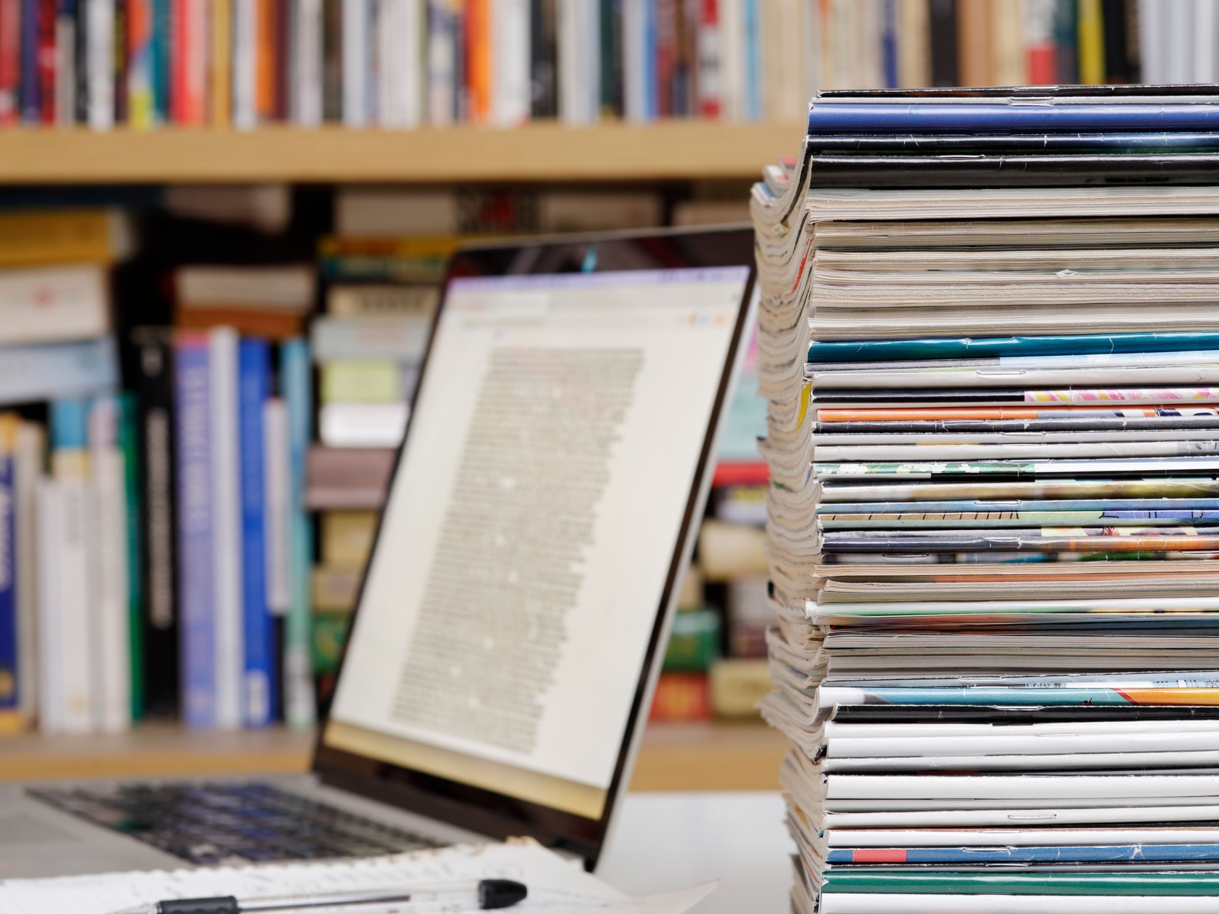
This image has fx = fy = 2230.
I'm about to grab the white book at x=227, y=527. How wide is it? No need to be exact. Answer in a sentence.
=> The white book at x=227, y=527 is roughly 14 millimetres across.
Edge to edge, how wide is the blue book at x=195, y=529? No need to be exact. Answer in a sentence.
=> The blue book at x=195, y=529 is roughly 17 millimetres across.
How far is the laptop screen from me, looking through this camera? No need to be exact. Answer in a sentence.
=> The estimated depth of the laptop screen from the camera is 809 millimetres.
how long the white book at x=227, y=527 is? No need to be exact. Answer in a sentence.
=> Based on the photo, the length of the white book at x=227, y=527 is estimated at 220 millimetres.
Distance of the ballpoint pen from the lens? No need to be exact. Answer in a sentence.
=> From where the picture was taken, the ballpoint pen is about 652 millimetres away.
